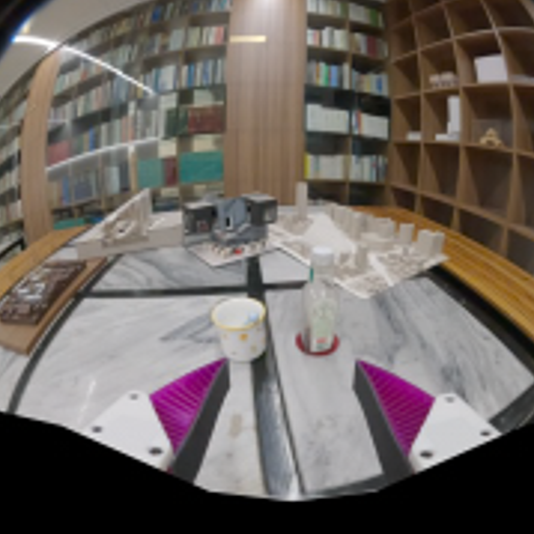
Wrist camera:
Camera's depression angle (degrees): 25 degrees
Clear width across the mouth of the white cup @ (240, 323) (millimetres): 86 mm
